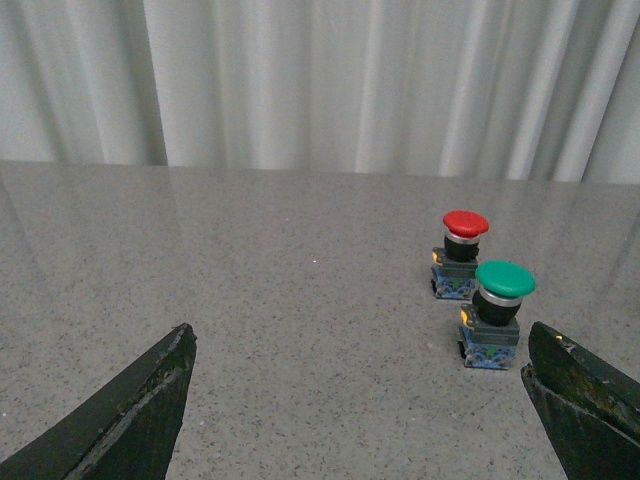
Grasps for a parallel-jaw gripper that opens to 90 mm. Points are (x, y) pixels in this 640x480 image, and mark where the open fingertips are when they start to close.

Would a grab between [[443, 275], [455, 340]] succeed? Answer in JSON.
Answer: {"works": false, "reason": "slips"}

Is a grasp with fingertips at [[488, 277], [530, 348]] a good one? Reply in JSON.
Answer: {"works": true}

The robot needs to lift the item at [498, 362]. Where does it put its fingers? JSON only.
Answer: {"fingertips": [[456, 305], [535, 310]]}

